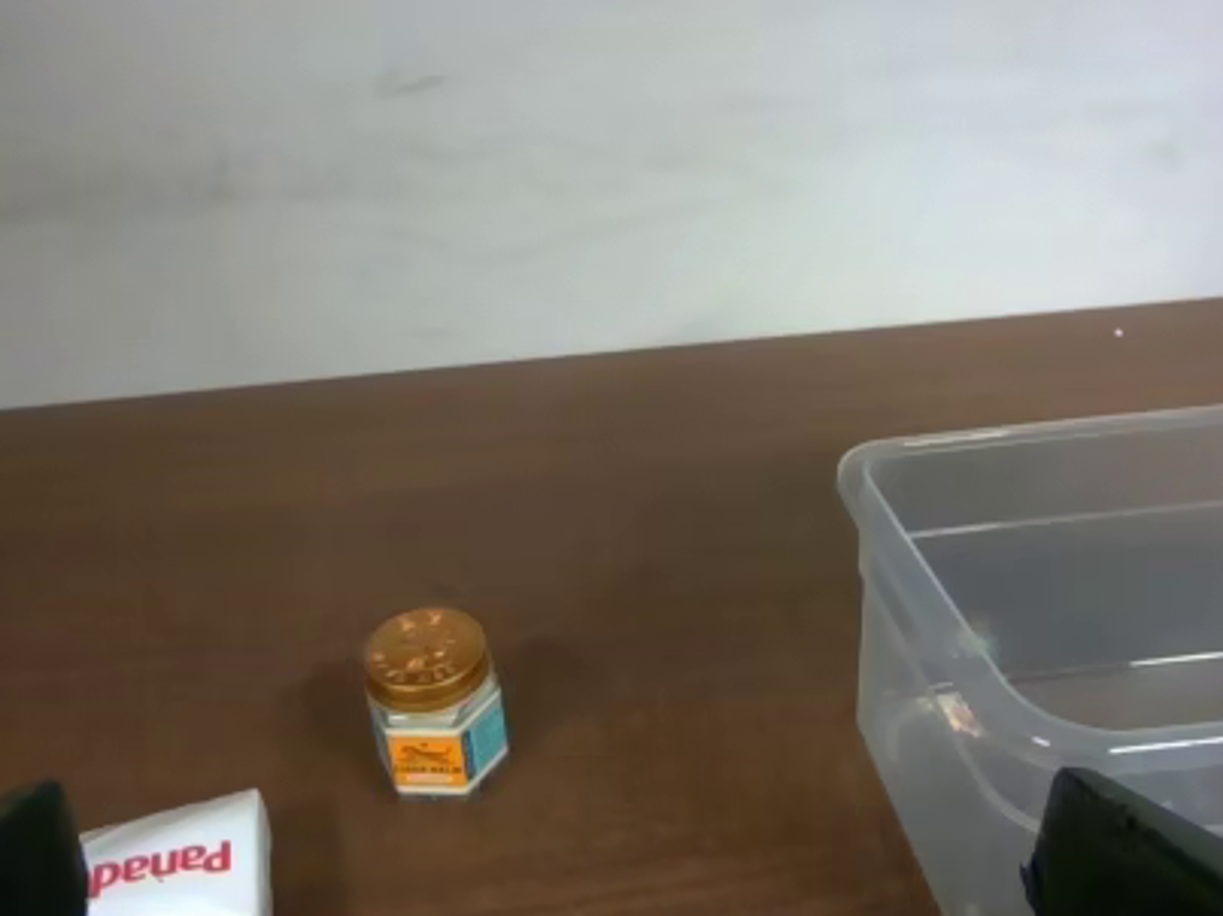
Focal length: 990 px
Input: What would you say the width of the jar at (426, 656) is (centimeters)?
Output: That'd be about 3.8 cm.
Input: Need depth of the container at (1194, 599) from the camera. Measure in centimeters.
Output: It's about 32.5 cm away.
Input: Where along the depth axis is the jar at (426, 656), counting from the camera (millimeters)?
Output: Estimated at 298 mm.
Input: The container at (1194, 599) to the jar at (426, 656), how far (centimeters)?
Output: Close to 25.3 cm.
